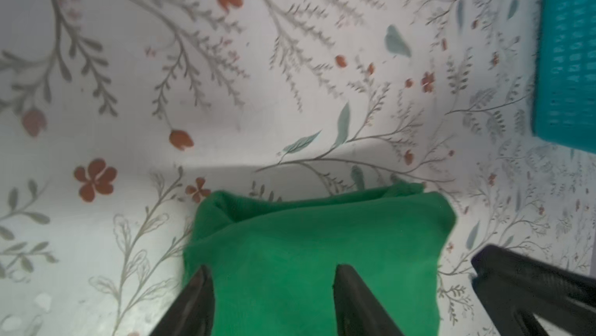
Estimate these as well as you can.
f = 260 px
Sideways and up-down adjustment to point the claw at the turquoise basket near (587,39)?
Right by 30.8 cm; up by 4.7 cm.
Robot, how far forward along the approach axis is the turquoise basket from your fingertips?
20.3 cm.
